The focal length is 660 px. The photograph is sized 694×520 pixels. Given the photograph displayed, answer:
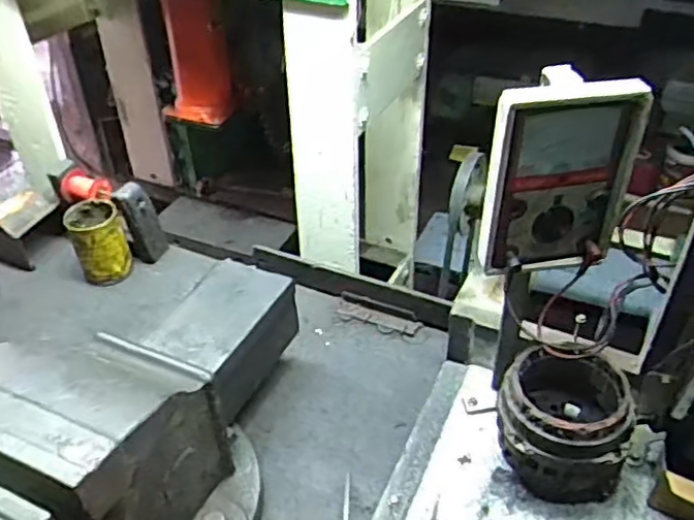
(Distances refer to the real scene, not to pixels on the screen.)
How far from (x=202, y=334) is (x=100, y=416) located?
0.736ft

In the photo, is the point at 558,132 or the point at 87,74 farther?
the point at 87,74

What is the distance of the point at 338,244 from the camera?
1.10m

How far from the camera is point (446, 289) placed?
1082 millimetres

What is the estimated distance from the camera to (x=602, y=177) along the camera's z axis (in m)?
0.58

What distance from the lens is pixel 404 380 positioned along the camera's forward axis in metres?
0.92

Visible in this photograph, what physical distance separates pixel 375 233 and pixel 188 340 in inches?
29.72

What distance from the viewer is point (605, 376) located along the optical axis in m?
0.69

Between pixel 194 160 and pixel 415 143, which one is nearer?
pixel 415 143

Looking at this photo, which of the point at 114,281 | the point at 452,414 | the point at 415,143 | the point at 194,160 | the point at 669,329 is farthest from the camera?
the point at 194,160

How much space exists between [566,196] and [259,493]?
0.45 m

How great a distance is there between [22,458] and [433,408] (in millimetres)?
472

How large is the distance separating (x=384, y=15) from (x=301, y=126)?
0.23 m

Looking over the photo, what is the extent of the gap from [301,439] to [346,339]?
182 millimetres

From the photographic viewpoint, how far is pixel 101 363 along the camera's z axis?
2.029 feet

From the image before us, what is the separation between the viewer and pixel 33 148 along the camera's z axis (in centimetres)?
130.3

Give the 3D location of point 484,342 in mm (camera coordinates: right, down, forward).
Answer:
(172, 102, 826)

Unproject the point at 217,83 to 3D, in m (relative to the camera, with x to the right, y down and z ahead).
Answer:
(-0.233, -0.319, 1.192)

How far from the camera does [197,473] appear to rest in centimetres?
66.3

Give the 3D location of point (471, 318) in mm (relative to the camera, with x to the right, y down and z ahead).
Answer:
(155, 73, 826)

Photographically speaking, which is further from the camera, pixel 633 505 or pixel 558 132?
pixel 633 505

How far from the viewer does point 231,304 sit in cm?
78.0

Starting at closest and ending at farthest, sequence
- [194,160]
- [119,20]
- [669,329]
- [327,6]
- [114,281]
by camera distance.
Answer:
[669,329]
[327,6]
[114,281]
[119,20]
[194,160]
